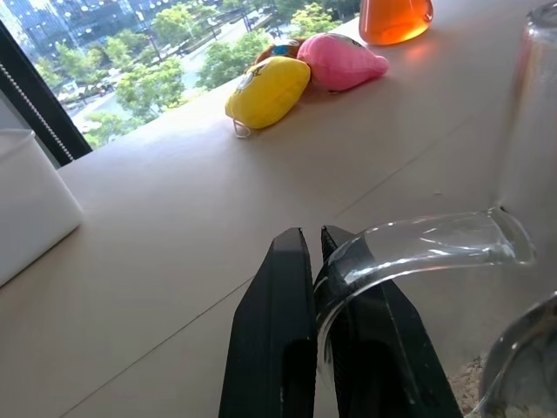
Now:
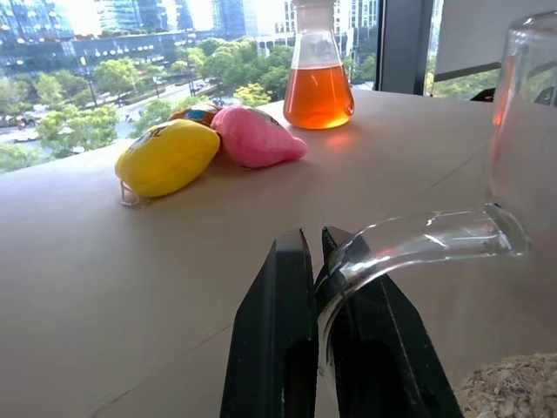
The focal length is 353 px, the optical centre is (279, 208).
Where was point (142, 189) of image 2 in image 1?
[253, 122]
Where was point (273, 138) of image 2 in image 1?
[358, 60]
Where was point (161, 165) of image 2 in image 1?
[266, 100]
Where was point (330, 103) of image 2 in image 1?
[407, 13]
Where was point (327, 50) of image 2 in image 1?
out of view
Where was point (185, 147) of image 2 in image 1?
[283, 81]
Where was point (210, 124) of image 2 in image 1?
[296, 57]
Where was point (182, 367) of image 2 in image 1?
hidden
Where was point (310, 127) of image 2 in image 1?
[388, 43]
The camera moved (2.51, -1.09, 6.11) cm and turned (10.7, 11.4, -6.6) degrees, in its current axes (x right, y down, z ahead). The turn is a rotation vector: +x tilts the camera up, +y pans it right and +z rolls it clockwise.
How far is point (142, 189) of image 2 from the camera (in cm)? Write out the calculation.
Same point in image 1: (253, 122)
Lens distortion: small
With the camera's turn undone = (253, 122) rotated by (-10.7, -11.4, 6.6) degrees = (189, 181)
Parallax in x = 189 - 142 = 47 px
Pixels from centre = 189 - 279 = -90 px
Depth = (focal length * move right - pixels from centre * move ahead) / parallax = (353 * 2.51 - (-90) * 6.11) / 47 = (886.03 - (-549.9)) / 47 = 1435.93 / 47 = 30.6 cm
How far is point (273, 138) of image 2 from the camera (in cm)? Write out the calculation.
Same point in image 1: (358, 60)
Lens distortion: small
With the camera's turn undone = (358, 60) rotated by (-10.7, -11.4, 6.6) degrees = (296, 141)
Parallax in x = 296 - 273 = 23 px
Pixels from centre = 296 - 279 = 17 px
Depth = (focal length * move right - pixels from centre * move ahead) / parallax = (353 * 2.51 - 17 * 6.11) / 23 = (886.03 - 103.87) / 23 = 782.16 / 23 = 34.0 cm
